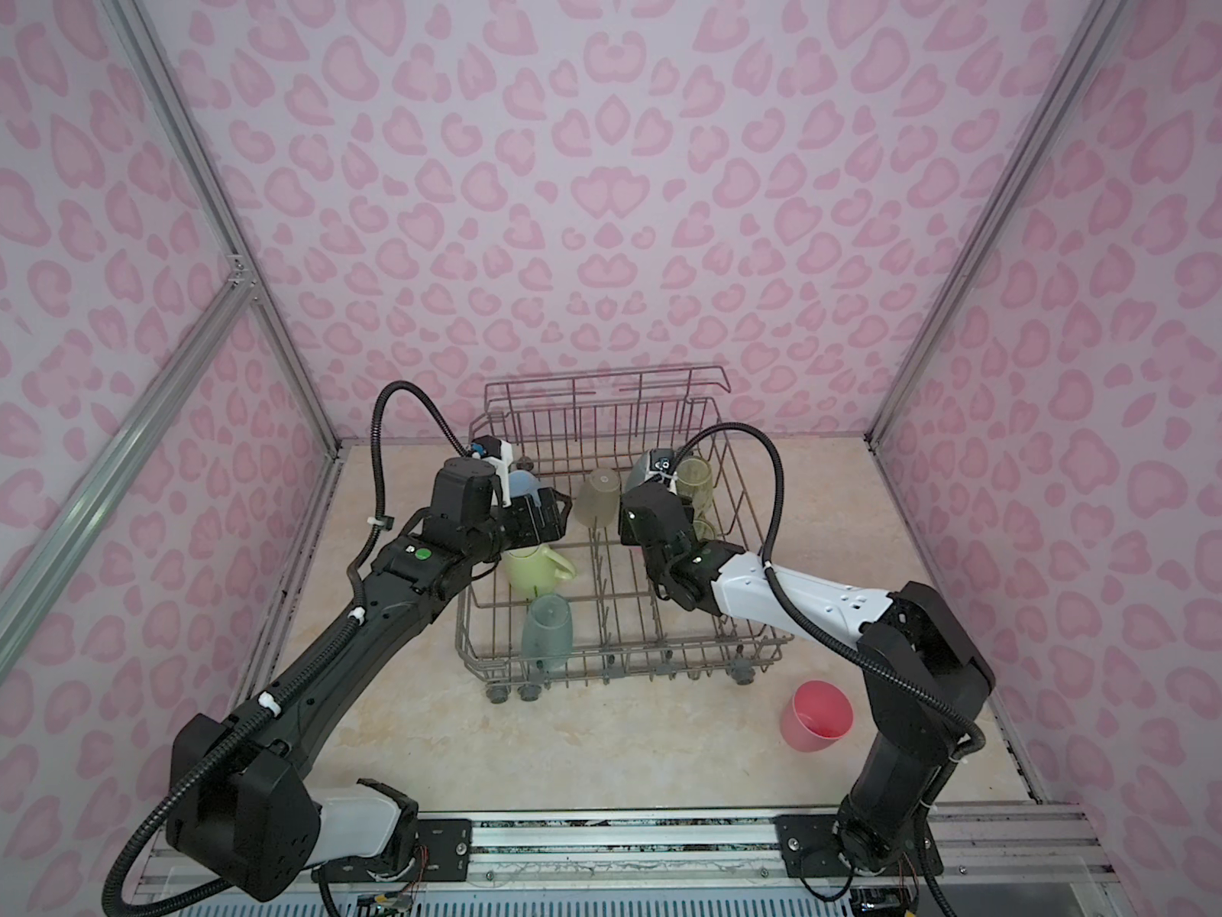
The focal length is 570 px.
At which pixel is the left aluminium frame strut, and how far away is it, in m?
(21, 609), 0.542 m
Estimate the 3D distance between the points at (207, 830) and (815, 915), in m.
0.693
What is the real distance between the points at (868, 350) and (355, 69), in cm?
96.8
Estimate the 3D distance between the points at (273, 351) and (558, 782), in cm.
88.1
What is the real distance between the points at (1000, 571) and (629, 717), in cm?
65.0
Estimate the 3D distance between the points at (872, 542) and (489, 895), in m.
0.852
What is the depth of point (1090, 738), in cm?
76.8
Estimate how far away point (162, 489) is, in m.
0.788
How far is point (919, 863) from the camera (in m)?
0.732
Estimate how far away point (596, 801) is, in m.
0.791
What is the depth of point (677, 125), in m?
0.821
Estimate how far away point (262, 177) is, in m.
0.854
